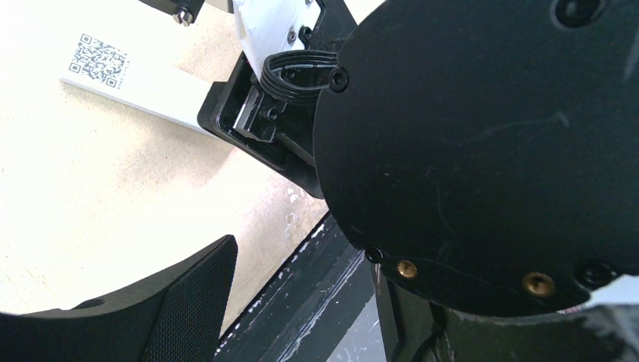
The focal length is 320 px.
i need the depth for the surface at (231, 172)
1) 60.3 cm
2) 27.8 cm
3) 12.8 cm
2
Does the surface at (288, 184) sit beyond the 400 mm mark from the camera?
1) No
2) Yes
1
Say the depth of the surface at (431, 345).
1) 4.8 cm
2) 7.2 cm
2
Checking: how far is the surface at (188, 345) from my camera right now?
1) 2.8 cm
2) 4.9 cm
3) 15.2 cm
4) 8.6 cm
4
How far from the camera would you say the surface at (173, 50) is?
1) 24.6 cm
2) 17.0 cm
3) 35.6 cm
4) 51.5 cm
1
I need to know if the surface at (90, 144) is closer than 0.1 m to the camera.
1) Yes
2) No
2
